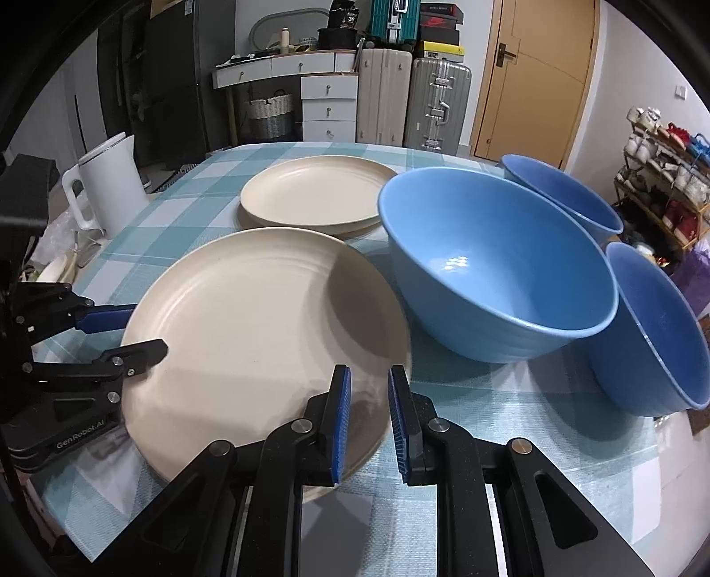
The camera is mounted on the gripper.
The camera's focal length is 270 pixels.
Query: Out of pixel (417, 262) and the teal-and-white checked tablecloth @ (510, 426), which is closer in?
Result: I'd say pixel (417, 262).
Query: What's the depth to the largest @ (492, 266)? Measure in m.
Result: Roughly 0.253 meters from the viewpoint.
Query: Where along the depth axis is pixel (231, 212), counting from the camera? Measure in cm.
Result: Pixel (231, 212) sits about 28.4 centimeters away.
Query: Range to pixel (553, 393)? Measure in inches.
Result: It's roughly 7.4 inches from the lens.
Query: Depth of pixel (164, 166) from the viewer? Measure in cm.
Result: Depth: 188.6 centimeters.
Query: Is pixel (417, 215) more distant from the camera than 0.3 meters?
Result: no
